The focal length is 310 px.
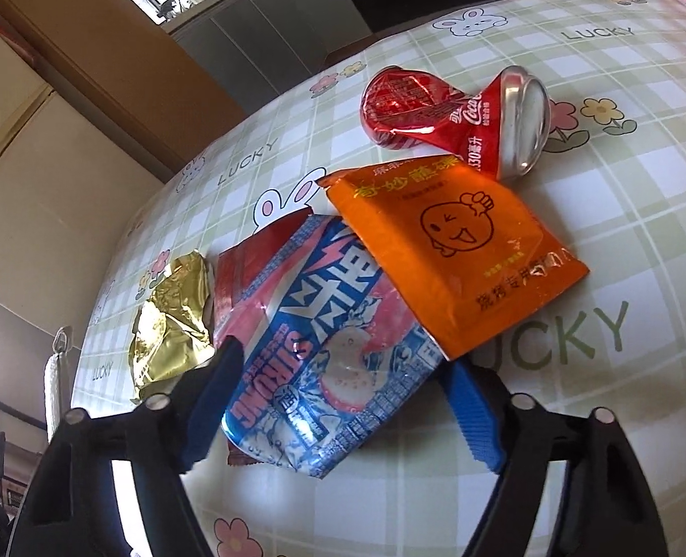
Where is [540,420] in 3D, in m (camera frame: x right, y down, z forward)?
(0.052, 0.039, 0.064)

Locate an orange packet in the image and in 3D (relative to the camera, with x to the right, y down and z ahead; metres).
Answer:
(449, 254), at (0.039, -0.008, 0.108)

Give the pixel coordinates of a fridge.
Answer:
(10, 179)

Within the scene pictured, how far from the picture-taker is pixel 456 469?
0.322ft

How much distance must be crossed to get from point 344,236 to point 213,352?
126 mm

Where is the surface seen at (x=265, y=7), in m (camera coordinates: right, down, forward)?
(-0.388, -1.347, 1.080)

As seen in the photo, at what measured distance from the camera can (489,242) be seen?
11.0 centimetres

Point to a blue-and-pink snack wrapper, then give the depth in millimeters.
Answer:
(329, 350), 122 millimeters

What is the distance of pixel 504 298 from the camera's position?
0.315ft

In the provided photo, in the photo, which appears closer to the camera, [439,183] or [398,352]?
[398,352]

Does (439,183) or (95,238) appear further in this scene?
(95,238)

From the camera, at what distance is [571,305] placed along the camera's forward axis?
0.334 ft

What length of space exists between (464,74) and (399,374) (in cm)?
23.6

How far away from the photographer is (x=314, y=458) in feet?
0.343

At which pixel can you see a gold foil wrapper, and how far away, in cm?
[168,325], 20.7 cm

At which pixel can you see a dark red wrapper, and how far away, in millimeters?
[248, 265], 177 millimeters

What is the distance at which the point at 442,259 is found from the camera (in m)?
0.108

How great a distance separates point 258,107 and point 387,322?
122.3 cm

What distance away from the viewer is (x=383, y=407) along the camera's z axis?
102 mm

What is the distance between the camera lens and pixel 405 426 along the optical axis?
0.117 meters

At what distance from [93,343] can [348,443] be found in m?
0.511

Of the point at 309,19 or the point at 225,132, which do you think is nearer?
the point at 225,132

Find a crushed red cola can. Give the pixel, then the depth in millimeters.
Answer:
(454,113), 108 millimeters
